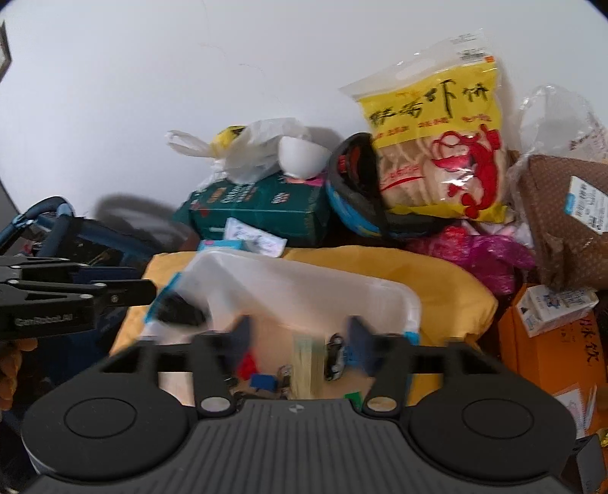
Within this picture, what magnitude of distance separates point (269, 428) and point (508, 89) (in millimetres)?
503

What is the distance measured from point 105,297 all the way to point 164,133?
26.07 inches

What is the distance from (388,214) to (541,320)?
0.277m

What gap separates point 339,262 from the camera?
42.6 cm

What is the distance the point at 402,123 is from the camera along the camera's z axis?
396mm

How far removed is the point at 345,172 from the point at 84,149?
91.1 centimetres

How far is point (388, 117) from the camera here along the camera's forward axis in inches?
16.57

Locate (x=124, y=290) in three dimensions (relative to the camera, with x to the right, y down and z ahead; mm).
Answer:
(-120, 23, 164)

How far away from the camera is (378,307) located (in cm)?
29.8

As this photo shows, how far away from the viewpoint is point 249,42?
43.1 cm

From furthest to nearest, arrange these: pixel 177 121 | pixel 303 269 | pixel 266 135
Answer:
pixel 177 121 > pixel 266 135 > pixel 303 269

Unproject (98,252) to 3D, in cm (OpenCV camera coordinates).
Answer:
(-73.6, -1.3, 83.8)

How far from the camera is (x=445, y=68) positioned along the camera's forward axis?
338mm

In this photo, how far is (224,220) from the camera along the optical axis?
53.3cm

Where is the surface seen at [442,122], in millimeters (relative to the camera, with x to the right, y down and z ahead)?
(205, -194, 344)

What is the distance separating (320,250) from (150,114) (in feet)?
1.904

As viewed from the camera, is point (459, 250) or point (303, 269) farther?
point (459, 250)

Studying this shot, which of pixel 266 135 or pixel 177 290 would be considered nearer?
pixel 177 290

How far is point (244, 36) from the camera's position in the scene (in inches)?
16.67

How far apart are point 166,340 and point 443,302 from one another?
0.345m

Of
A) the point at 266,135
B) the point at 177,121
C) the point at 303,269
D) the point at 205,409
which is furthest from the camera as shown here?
the point at 177,121

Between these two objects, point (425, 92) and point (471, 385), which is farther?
point (425, 92)

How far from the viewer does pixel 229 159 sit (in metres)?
0.469
